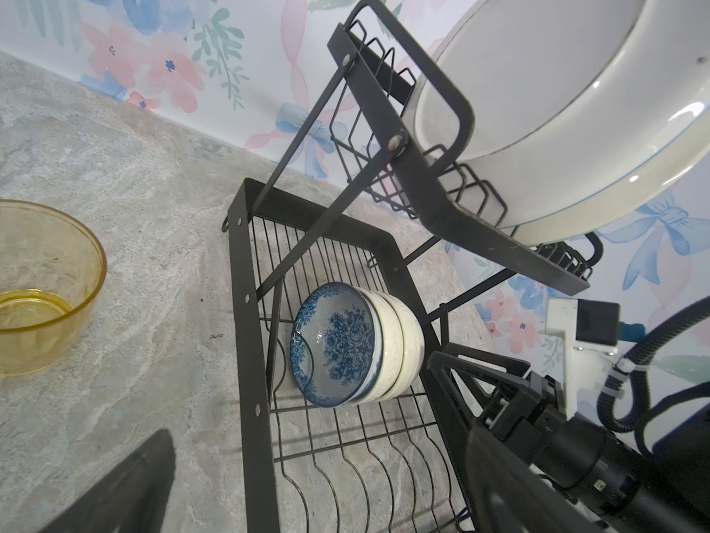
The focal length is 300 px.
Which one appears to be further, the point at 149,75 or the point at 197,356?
the point at 149,75

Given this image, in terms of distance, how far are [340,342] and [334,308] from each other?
38mm

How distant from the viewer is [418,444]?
1.306 feet

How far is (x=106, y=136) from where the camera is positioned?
0.331 meters

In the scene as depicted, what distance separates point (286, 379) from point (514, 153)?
278mm

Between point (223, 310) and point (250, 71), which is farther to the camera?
point (250, 71)

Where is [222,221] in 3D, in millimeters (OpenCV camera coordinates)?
(-178, -56, 381)

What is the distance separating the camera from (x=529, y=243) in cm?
20.1

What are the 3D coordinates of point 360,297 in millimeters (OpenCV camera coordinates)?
(3, 30, 303)

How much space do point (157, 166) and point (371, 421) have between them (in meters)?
0.404

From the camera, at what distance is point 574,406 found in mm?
258

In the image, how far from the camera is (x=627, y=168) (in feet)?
0.541

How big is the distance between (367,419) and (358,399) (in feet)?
0.364

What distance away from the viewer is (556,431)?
0.240 metres

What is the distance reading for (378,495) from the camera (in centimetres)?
32.0

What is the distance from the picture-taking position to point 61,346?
17.1 cm

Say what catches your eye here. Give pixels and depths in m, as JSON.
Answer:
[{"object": "blue-and-white patterned bowl", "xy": [335, 345], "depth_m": 0.339}, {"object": "yellow tumbler", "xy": [3, 285], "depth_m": 0.199}]

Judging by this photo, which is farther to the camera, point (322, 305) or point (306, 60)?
point (306, 60)
